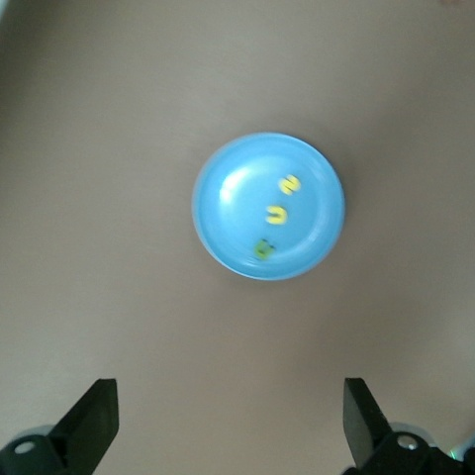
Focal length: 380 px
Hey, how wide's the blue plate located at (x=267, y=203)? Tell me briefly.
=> Somewhere near 19.9 cm.
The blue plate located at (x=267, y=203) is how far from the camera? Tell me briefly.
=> 52.3 cm, roughly.
